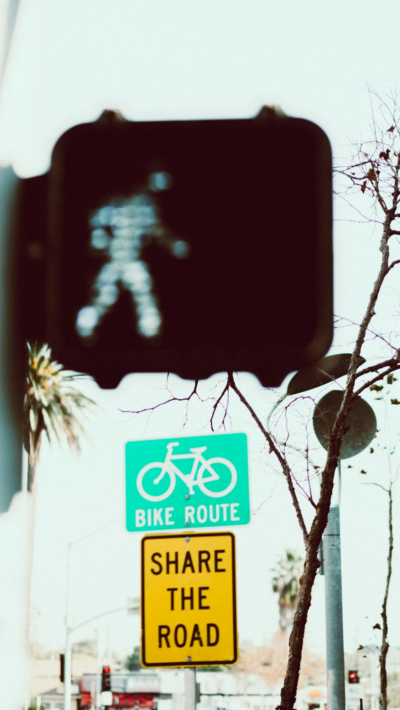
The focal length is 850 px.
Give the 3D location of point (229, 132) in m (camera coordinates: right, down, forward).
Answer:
(0.06, -0.45, 1.72)

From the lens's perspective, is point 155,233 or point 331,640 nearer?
point 155,233

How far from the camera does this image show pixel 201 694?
61219 mm

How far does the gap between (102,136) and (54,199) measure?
7.3 inches

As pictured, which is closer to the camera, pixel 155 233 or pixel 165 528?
pixel 155 233

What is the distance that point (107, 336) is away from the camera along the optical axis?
5.49 feet

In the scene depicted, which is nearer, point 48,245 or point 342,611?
point 48,245

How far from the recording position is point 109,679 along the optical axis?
29.6m

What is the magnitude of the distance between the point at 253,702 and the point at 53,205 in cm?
8101

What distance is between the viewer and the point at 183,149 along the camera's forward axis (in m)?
1.72

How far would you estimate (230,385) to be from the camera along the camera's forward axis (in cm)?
938

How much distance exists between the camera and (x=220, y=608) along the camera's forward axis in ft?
14.8

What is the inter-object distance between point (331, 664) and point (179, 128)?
24.6ft

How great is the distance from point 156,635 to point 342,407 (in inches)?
183

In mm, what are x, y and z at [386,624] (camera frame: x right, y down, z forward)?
(4037, 5850, 18422)

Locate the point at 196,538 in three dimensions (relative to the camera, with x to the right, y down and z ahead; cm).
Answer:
(-2, 100, 462)

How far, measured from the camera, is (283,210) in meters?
1.71

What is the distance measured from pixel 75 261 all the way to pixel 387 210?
8588 millimetres

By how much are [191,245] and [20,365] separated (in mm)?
434

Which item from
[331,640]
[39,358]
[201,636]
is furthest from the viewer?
[331,640]

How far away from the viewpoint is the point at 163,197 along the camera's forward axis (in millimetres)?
1702

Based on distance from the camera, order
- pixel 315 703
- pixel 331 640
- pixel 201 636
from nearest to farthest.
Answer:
1. pixel 201 636
2. pixel 331 640
3. pixel 315 703

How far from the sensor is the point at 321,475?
8.98 metres
